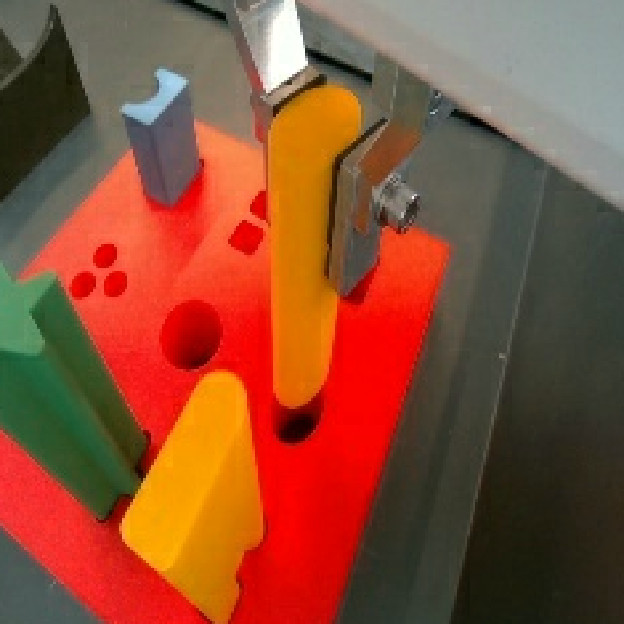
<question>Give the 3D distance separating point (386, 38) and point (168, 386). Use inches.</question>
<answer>7</answer>
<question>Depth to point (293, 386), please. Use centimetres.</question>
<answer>17</answer>
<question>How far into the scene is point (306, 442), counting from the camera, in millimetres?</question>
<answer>211</answer>
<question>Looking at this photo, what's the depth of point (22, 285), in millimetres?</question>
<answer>122</answer>
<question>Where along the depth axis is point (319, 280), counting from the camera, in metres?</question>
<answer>0.14</answer>
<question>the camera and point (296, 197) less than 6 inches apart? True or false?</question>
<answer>true</answer>
